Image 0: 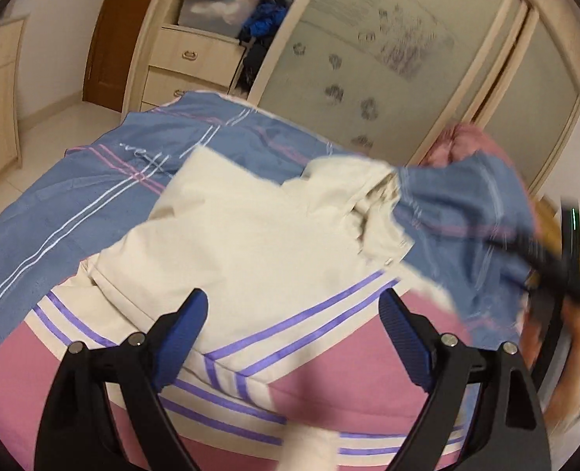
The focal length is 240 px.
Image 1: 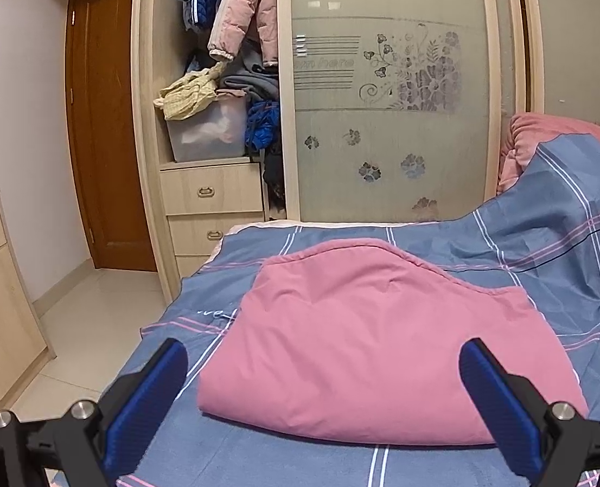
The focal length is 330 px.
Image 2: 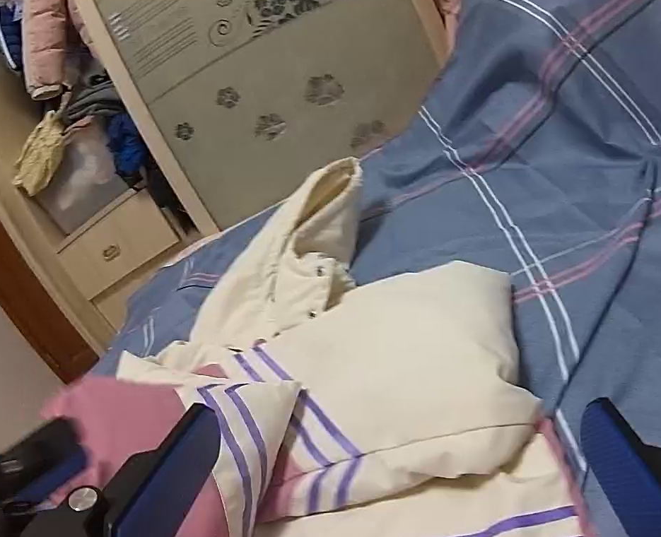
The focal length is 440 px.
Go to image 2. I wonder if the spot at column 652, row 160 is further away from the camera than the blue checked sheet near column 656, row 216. Yes.
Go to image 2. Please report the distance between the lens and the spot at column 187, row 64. The depth of the spot at column 187, row 64 is 97.3 centimetres.
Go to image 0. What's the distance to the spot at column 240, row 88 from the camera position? The camera is separated from the spot at column 240, row 88 by 84.3 centimetres.
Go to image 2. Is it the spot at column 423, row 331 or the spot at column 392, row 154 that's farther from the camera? Between the spot at column 392, row 154 and the spot at column 423, row 331, the one that lies farther from the camera is the spot at column 392, row 154.
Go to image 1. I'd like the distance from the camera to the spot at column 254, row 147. Relative to the camera, the spot at column 254, row 147 sits at a depth of 118.8 centimetres.
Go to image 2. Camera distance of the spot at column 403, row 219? The photo places the spot at column 403, row 219 at a depth of 61.8 centimetres.
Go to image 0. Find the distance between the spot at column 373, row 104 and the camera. The spot at column 373, row 104 is at a depth of 82.3 centimetres.
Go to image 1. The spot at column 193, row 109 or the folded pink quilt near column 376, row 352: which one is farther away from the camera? Ranking the spot at column 193, row 109 and the folded pink quilt near column 376, row 352 by depth, the farther comes out as the spot at column 193, row 109.
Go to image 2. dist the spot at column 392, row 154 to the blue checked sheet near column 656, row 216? The distance separating the spot at column 392, row 154 and the blue checked sheet near column 656, row 216 is roughly 57.3 centimetres.
